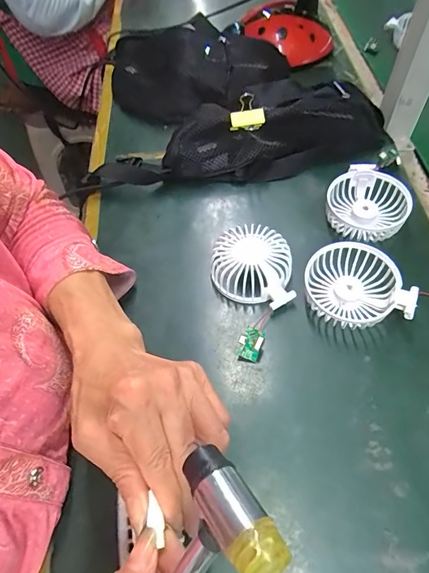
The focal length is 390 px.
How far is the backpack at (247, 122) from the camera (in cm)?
55.3
